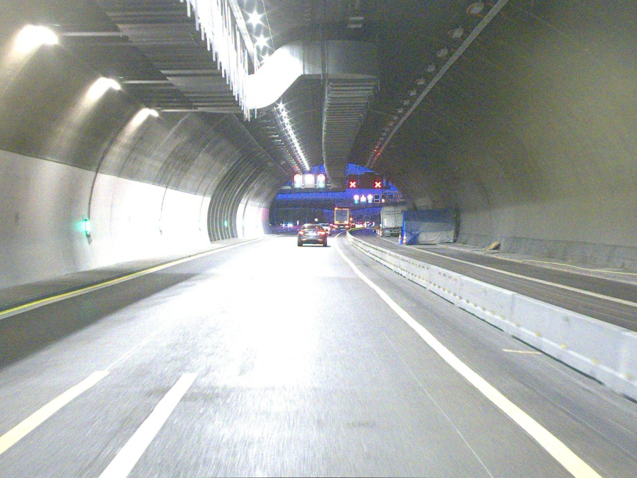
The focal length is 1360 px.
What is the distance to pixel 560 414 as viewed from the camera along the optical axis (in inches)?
439

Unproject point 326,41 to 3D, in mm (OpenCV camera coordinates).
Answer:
(284, -7082, 49135)

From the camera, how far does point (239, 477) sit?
27.0 ft

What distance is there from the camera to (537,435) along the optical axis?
32.7ft

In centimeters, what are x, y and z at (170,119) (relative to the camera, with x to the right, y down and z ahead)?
(-512, -409, 4702)

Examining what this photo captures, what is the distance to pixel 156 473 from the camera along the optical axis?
27.5ft

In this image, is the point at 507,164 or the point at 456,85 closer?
the point at 456,85

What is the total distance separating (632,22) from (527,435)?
23793mm

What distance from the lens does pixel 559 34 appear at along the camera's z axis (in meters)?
37.9

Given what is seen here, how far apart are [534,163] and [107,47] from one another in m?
34.7

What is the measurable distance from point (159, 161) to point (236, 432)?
4290cm

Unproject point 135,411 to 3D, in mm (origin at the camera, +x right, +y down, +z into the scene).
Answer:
(-1481, 1390, 11057)

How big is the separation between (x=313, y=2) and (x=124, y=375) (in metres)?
27.2

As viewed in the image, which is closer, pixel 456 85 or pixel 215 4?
pixel 215 4

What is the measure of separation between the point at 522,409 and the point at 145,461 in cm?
384

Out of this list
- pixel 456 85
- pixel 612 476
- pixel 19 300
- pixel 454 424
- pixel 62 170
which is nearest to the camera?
pixel 612 476

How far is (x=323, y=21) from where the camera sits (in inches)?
1722

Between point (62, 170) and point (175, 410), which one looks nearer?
point (175, 410)

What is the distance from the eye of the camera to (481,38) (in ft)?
144

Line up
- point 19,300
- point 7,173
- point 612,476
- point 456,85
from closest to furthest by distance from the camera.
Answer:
point 612,476 < point 19,300 < point 7,173 < point 456,85

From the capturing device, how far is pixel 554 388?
12.8 metres

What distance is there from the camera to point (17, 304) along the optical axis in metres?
24.4

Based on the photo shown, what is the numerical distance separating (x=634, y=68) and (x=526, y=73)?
1055 centimetres
